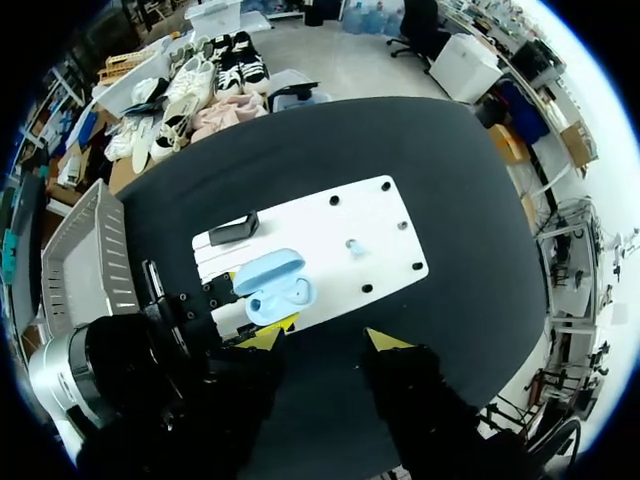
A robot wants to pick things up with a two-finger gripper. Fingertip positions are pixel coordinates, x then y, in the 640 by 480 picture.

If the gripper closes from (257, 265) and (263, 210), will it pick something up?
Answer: No

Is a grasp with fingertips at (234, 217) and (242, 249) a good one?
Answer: Yes

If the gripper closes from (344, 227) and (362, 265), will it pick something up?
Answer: Yes

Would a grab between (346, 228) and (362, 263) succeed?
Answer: Yes

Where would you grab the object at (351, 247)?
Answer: [[339, 265], [368, 229]]

